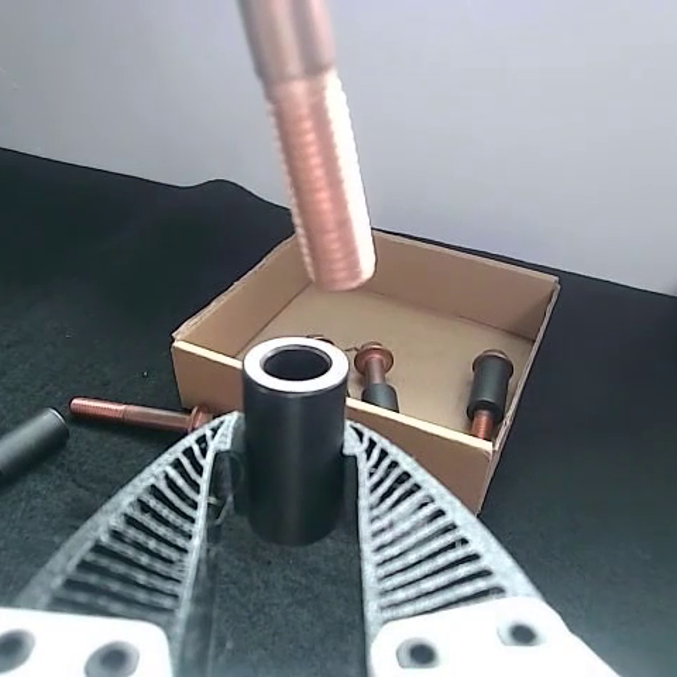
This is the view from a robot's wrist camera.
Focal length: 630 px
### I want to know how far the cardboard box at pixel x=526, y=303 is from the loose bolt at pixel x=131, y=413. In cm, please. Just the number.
22.4

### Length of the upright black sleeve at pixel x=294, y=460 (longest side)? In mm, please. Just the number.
39

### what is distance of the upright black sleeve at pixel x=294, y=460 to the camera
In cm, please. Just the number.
10.6

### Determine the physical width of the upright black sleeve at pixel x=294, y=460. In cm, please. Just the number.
1.7

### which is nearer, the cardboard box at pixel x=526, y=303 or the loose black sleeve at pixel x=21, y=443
loose black sleeve

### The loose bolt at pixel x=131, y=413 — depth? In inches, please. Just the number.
12.1

